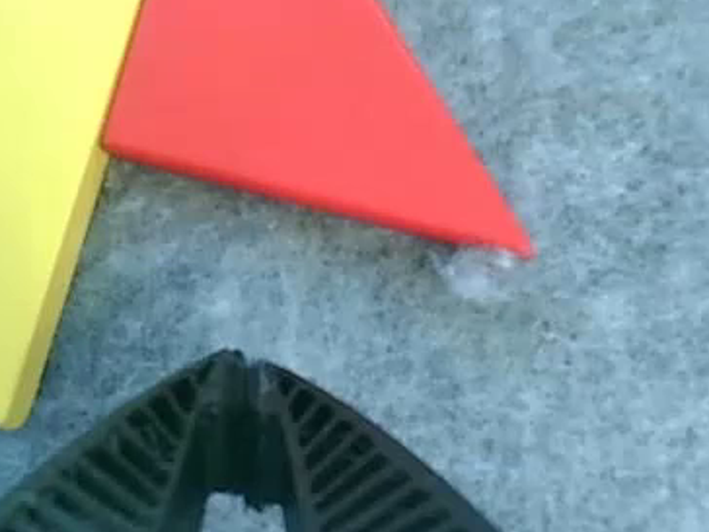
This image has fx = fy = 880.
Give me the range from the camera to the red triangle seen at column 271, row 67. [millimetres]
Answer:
134 millimeters
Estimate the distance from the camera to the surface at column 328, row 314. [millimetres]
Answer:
139 millimeters
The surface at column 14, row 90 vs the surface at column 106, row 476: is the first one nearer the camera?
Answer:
No
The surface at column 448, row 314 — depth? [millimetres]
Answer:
139 millimeters
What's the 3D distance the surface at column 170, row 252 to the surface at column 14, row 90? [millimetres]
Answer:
35 millimeters
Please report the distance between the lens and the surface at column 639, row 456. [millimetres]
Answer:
136 millimeters
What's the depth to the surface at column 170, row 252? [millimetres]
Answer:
140 millimeters
